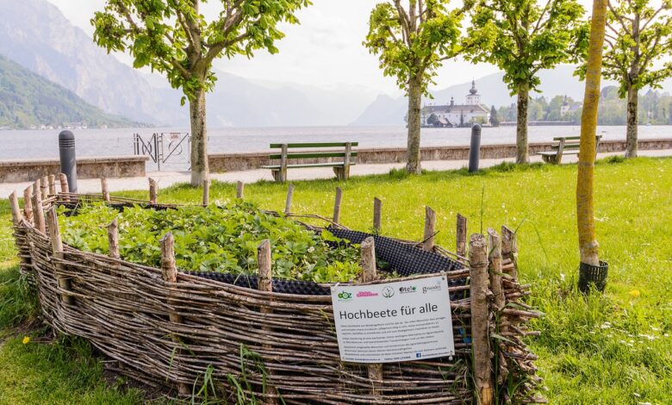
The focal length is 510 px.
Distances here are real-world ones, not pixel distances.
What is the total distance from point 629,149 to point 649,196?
10493 mm

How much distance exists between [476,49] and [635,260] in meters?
10.4

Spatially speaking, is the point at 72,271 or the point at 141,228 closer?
the point at 72,271

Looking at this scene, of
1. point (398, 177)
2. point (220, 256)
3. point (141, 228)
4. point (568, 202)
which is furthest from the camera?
point (398, 177)

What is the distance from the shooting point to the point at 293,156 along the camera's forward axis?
540 inches

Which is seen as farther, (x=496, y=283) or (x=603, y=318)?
(x=603, y=318)

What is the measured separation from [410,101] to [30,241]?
11475 mm

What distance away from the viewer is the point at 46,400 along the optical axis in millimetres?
3689

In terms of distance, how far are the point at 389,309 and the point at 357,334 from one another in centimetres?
25

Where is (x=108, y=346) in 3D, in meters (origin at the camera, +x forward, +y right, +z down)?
(4.18, -1.87, 1.18)

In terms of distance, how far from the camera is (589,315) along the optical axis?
4535 millimetres

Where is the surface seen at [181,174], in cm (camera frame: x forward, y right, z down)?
(1603, -487, -88)

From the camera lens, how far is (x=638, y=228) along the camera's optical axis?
758 centimetres

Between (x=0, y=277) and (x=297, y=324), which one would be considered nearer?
(x=297, y=324)

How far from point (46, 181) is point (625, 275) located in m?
7.09

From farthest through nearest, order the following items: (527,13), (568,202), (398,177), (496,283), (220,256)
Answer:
(527,13) > (398,177) > (568,202) > (220,256) > (496,283)

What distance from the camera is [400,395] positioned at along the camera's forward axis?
3.06 meters

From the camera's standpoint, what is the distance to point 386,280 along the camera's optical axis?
9.81ft

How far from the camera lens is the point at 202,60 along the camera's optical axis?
37.6 ft

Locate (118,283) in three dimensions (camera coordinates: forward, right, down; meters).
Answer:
(3.94, -1.69, 0.62)

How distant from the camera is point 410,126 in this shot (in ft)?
48.2

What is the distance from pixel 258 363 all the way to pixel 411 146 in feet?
39.4

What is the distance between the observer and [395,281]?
2.97 metres
